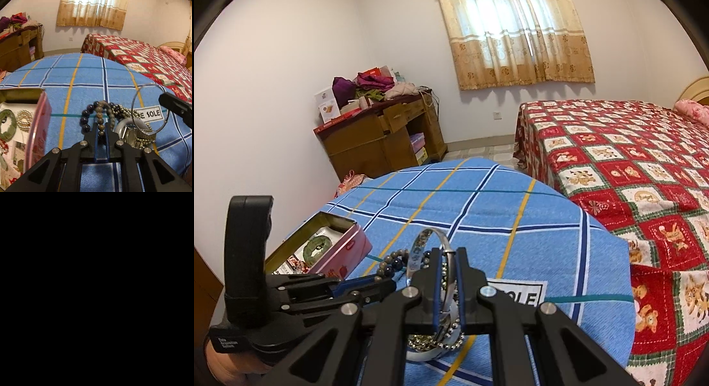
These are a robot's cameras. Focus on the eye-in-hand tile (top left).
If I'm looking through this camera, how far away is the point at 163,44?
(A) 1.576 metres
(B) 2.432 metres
A
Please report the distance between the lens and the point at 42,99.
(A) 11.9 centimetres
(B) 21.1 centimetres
A
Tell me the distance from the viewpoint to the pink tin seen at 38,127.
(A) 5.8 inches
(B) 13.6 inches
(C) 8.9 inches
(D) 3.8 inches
D
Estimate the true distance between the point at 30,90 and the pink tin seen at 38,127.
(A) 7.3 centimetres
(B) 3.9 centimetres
A
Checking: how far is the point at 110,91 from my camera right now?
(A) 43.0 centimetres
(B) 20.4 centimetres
B
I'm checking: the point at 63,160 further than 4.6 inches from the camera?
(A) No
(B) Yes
A
